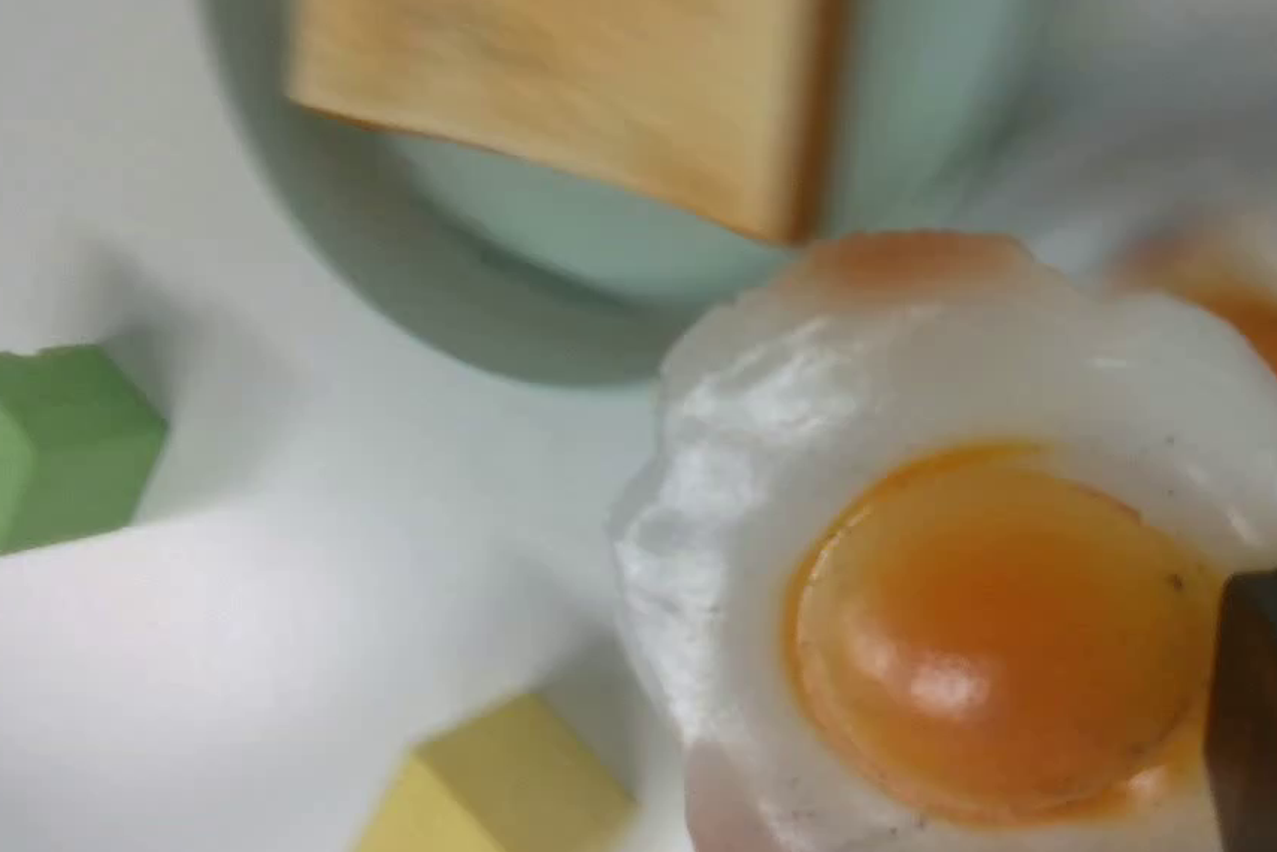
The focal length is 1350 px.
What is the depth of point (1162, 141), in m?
0.197
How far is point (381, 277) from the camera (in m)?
0.272
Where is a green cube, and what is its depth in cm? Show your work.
Position in the image: (47, 432)
Endpoints: (25, 356), (65, 540)
Size in pixels = sqrt((65 - 25)^2 + (540 - 356)^2) = 188 px
Real size: about 4.5 cm
Depth = focal length * real size / size in pixels = 1350 * 4.5 / 188 = 32.3 cm
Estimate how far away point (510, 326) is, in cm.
26.4
